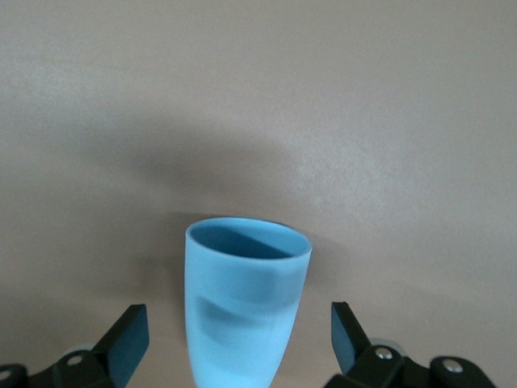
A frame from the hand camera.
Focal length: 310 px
EE-frame delta to the light-blue cup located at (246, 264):
right: 0.004 m, up: 0.023 m and forward: 0.004 m
